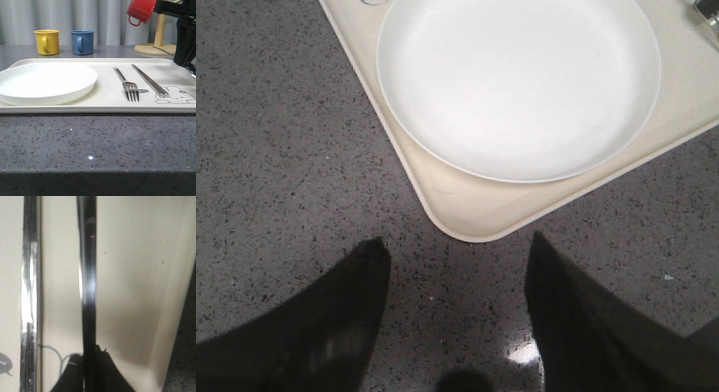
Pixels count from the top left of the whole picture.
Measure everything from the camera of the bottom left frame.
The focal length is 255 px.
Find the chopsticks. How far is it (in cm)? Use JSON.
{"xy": [29, 288], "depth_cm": 16.2}
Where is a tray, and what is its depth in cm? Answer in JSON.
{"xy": [139, 263], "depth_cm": 14.4}
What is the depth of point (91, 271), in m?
0.109
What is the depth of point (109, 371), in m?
0.093
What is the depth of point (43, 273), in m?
0.159
